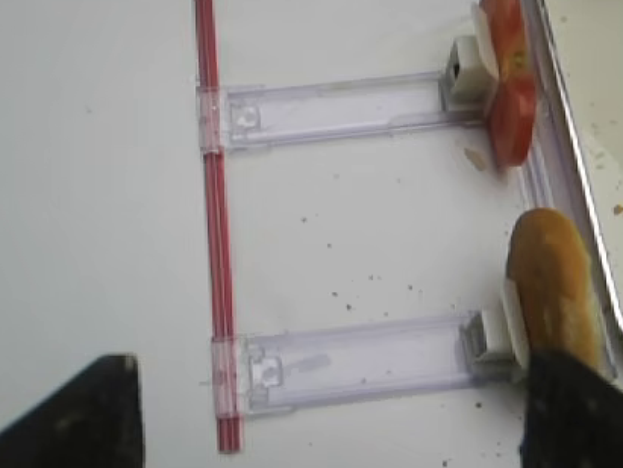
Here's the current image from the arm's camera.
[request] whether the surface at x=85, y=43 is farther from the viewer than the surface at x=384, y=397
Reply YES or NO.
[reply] YES
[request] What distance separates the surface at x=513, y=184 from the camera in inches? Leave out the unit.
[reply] 15.2
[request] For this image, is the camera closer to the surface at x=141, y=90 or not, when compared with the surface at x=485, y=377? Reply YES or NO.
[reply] NO
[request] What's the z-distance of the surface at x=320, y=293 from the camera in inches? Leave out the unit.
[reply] 14.6
